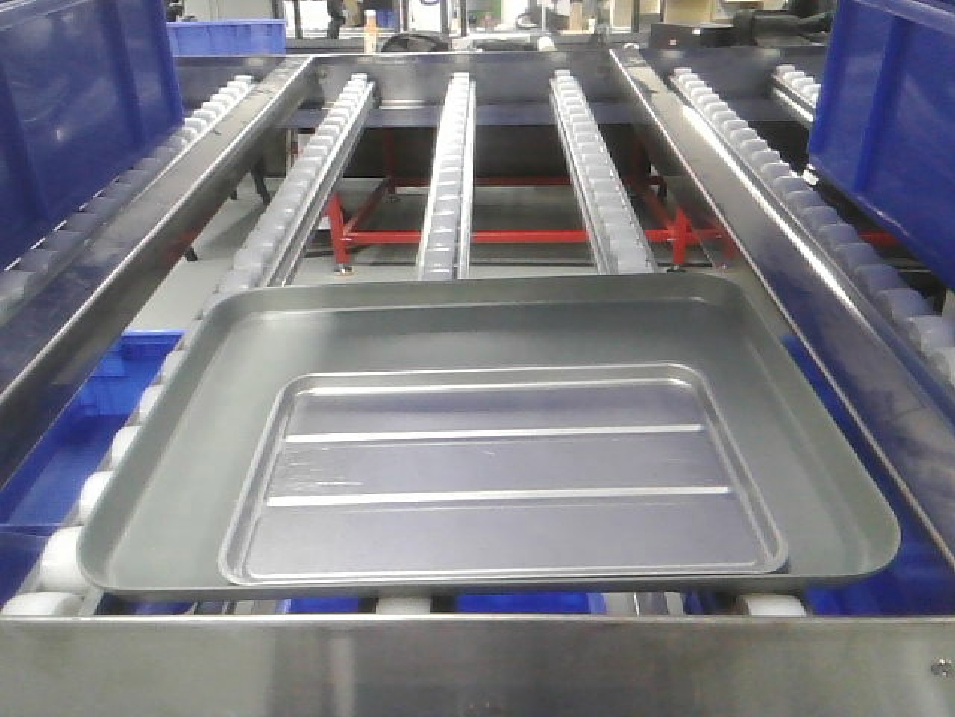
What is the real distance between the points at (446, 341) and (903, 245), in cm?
36.7
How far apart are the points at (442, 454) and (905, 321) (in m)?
0.336
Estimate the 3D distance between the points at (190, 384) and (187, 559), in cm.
12.7
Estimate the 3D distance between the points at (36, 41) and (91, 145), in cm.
9.9
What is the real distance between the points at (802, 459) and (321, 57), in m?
0.956
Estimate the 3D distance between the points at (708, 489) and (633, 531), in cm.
4.8
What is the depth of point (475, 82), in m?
1.099
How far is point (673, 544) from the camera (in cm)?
31.8
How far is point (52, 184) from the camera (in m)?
0.601
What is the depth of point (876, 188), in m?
0.602
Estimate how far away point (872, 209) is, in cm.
60.8
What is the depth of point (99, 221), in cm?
65.6
